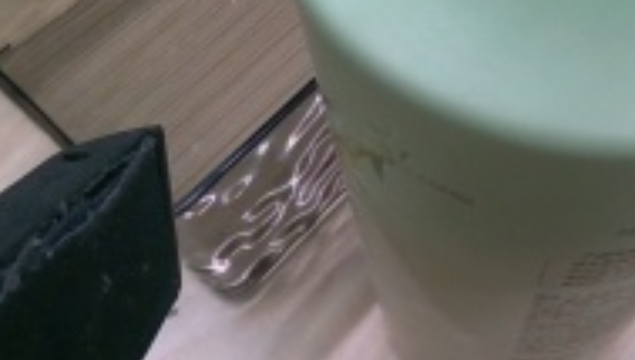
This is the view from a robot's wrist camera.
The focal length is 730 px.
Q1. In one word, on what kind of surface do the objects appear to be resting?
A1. Table

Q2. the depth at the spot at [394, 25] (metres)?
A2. ~0.078 metres.

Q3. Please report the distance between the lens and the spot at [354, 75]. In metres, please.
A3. ~0.083 metres.

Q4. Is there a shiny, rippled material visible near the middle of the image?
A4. Yes, a shiny, rippled material is visible near the middle.

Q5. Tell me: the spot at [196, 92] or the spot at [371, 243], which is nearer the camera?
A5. The spot at [371, 243].

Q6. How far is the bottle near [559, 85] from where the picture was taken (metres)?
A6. ~0.072 metres.

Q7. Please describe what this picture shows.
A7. The picture shows a close view of a pale green cylindrical container with printed text, beside a shiny, crinkled transparent item and a brown striped panel with a dark edge, with a dark, worn-looking block at the lower left.

